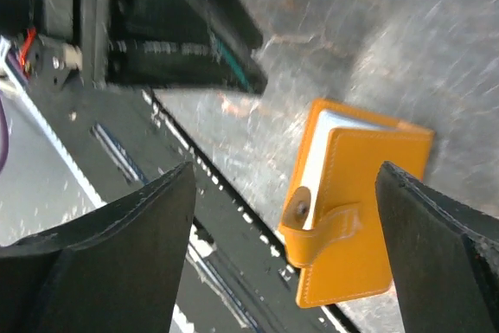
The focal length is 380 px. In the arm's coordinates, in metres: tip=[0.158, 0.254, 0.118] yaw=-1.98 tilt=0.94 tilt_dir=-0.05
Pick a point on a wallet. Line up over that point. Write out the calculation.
Wallet: pixel (354, 138)
Going straight down, the gripper lands at: (326, 156)
Gap right in the image ≈ 0.011 m
Gap up in the image ≈ 0.009 m
Image right, in the arm's axes = (cos(yaw), sin(yaw)) = (cos(-1.98), sin(-1.98)) = (-0.398, -0.917)
Image up, in the arm's axes = (-sin(yaw), cos(yaw)) = (0.917, -0.398)
Move = gap right × image right + gap up × image up = 0.011 × (-0.398, -0.917) + 0.009 × (0.917, -0.398) = (0.004, -0.014) m
Target = tip + move = (0.158, 0.254) + (0.004, -0.014) = (0.162, 0.240) m
Length of the move = √(0.004² + (-0.014)²) = 0.015 m
Lined up before moving (within 0.02 m)? 0.015 < 0.02, so yes
